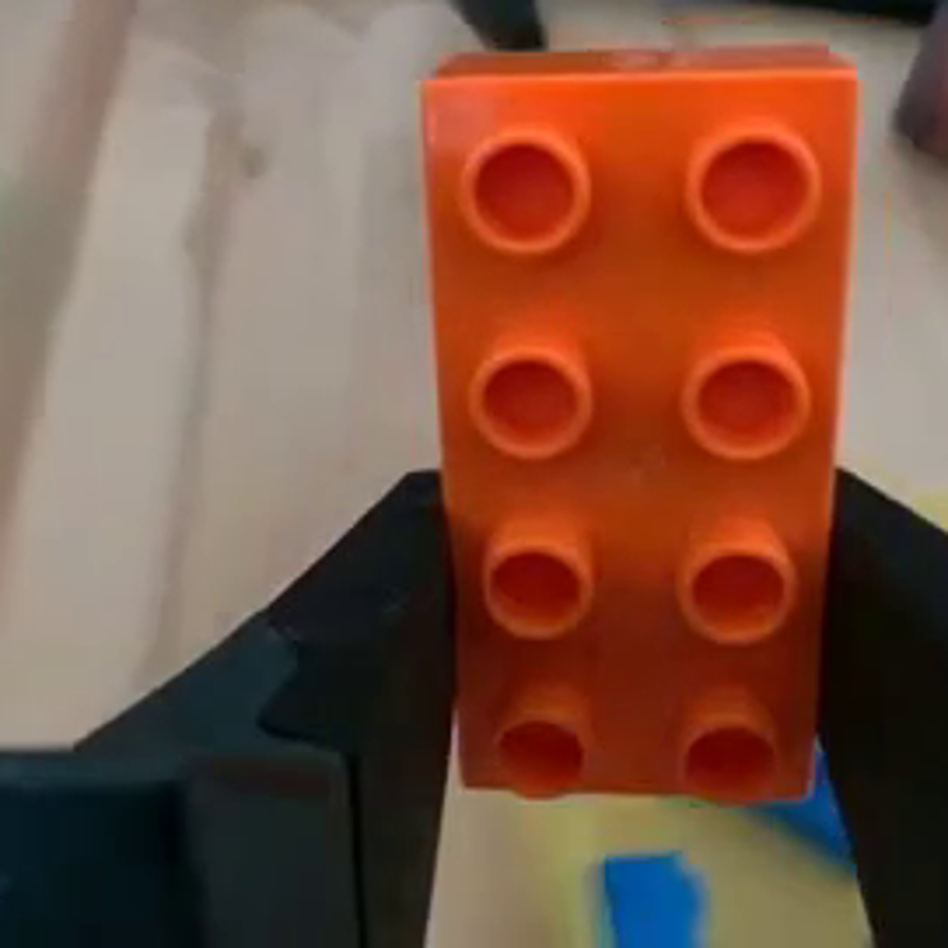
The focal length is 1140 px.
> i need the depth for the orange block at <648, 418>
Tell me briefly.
Depth: 8.9cm.
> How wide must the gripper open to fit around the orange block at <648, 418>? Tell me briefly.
Just about 3.1cm.
